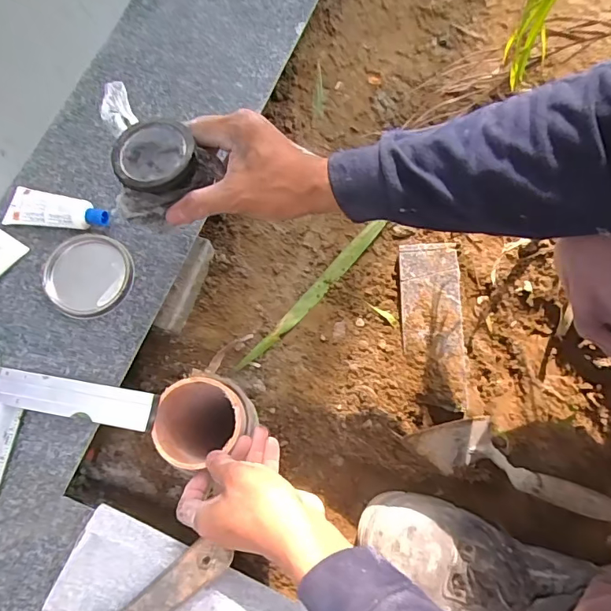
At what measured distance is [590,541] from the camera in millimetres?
522

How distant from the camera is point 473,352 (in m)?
0.570

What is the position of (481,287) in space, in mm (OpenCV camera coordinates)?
(216, -22, 567)

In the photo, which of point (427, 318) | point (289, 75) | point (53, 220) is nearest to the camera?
point (53, 220)

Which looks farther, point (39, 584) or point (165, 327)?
point (165, 327)

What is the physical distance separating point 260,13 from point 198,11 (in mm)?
78

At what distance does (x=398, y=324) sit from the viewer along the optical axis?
57.7 cm

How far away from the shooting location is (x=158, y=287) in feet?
1.601

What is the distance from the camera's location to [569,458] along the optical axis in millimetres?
542

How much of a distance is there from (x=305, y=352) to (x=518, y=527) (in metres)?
0.311

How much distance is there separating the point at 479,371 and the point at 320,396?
7.70 inches

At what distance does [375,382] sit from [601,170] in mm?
332

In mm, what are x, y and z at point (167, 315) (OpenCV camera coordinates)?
(-158, 11, 529)

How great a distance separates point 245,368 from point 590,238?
0.376 metres

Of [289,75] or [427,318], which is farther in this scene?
[289,75]

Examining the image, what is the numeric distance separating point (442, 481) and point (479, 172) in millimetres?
360

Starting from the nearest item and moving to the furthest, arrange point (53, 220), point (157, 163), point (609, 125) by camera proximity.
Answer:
point (609, 125), point (157, 163), point (53, 220)

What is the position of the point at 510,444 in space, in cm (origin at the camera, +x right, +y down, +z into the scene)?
(24.2, 16.4, 54.6)

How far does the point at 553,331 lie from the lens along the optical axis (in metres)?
0.546

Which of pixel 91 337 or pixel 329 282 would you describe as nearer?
pixel 91 337

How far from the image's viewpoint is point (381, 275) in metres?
0.605

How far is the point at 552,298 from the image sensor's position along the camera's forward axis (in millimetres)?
538

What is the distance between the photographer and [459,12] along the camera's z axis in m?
0.723
